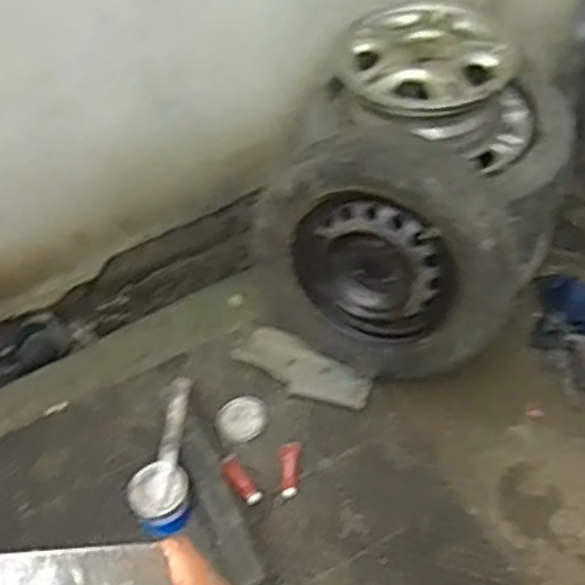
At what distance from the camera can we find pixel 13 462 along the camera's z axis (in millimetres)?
1695

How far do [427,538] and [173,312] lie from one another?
802mm

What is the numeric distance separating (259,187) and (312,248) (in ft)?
1.690

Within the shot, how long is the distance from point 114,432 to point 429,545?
28.50 inches

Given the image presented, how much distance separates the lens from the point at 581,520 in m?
1.574

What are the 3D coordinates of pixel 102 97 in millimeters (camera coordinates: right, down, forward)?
(-416, -428, 1674)

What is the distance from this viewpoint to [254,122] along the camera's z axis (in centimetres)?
190.6

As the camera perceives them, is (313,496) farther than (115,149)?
No

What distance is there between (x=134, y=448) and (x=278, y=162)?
0.828 meters

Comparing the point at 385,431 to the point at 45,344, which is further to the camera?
the point at 45,344

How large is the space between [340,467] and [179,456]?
342mm

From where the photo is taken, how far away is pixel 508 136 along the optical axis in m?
1.707

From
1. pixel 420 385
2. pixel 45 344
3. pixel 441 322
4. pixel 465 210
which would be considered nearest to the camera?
pixel 465 210

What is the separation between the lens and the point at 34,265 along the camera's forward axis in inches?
74.17

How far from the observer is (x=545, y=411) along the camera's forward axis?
1719mm

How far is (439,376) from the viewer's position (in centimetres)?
169.7

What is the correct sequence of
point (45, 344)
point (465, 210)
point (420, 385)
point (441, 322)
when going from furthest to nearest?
point (45, 344) → point (420, 385) → point (441, 322) → point (465, 210)

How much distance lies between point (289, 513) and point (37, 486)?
0.557 metres

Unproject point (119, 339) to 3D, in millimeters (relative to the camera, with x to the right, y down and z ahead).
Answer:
(-419, 114, 1861)

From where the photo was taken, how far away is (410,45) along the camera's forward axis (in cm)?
166.3

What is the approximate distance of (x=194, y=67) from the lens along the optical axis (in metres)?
1.721

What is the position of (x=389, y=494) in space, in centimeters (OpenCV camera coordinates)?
(20.2, 42.0, 160.4)

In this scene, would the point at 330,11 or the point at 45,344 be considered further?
the point at 45,344
